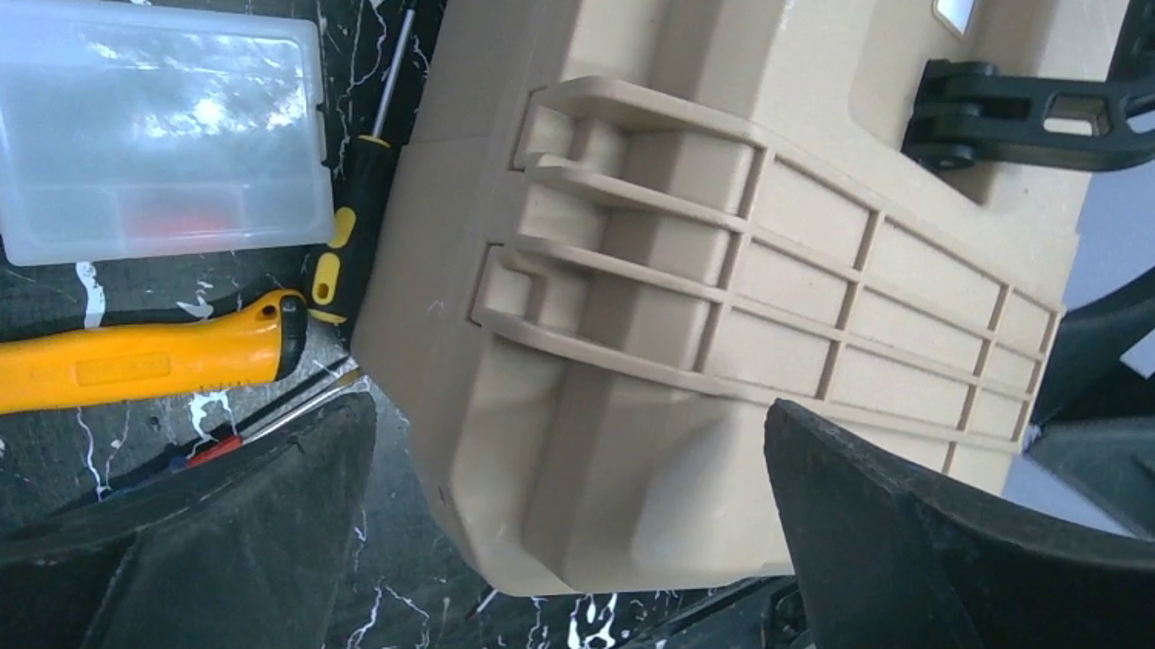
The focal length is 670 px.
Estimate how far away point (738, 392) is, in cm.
15.4
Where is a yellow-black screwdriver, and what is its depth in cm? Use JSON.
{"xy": [342, 271], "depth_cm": 29.0}
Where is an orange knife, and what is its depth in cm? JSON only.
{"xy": [129, 362], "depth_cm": 25.5}
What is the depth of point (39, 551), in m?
0.06
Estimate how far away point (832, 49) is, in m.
0.16
